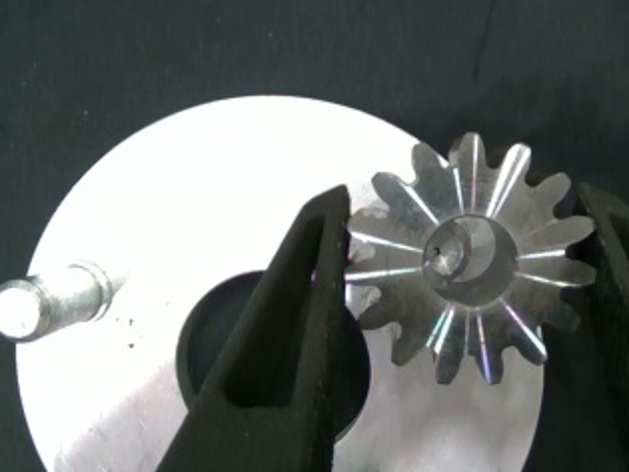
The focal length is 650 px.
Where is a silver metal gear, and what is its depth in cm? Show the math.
Position in the image: (460, 273)
Edges: (470, 135), (470, 355)
Span in the image = 355 - 135 = 220 px
Real span ≈ 3.6 cm
Distance from the camera = focal length * real span / span in the image = 650 * 3.6 / 220 = 10.6 cm
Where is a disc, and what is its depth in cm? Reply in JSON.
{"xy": [176, 215], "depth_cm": 16.1}
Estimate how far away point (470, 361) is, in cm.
16.1
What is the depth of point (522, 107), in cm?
16.0
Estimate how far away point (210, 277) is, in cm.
16.3
